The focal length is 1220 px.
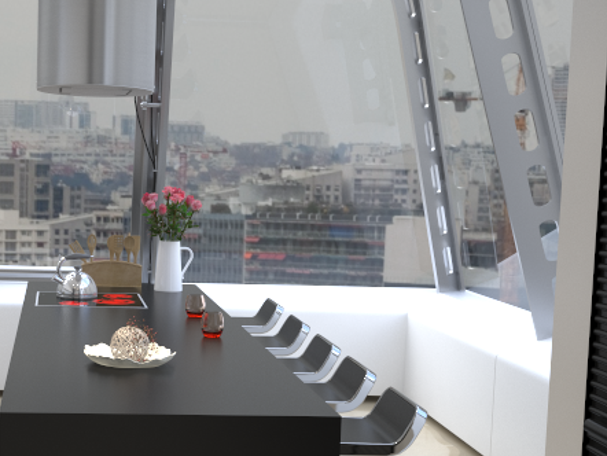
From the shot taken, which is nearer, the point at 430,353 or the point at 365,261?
the point at 430,353

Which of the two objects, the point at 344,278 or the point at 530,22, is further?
the point at 344,278

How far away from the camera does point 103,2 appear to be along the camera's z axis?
569 centimetres

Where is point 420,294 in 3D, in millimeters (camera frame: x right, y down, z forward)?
(808, 467, 8630)

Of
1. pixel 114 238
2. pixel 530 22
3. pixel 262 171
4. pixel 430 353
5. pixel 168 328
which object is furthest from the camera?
pixel 262 171

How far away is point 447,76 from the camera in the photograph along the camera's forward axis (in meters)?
7.99

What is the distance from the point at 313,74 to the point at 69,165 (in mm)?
1741

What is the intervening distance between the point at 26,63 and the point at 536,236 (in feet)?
11.3

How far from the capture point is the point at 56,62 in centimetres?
579

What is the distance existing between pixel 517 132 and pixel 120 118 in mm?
2794

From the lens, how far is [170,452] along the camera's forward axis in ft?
11.6

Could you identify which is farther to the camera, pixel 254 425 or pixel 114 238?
pixel 114 238

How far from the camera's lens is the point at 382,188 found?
28.2 feet

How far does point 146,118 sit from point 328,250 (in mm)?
1664

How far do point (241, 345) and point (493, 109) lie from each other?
2256mm

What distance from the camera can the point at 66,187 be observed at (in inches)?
321

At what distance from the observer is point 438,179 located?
28.1 feet

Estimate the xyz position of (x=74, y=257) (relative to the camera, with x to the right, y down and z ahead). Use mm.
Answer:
(-1217, 155, 6415)

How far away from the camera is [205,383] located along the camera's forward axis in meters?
4.04

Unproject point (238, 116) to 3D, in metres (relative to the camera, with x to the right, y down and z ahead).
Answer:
(-0.44, -0.75, 8.21)

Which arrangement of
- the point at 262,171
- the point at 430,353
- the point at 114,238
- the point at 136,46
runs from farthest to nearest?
the point at 262,171 > the point at 430,353 > the point at 114,238 > the point at 136,46

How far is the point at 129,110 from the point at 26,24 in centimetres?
88

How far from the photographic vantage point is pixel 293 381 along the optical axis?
4.17 m
